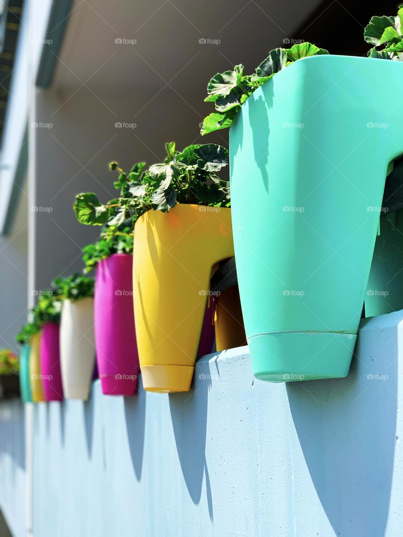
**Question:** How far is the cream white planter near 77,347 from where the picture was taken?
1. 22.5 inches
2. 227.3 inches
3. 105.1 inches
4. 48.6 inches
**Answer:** 3

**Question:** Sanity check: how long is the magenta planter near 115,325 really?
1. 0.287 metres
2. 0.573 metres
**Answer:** 1

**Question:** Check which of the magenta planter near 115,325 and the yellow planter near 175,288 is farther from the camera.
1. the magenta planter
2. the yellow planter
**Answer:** 1

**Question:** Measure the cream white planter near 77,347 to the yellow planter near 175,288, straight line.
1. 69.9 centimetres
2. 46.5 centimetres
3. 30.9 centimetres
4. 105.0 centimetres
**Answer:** 4

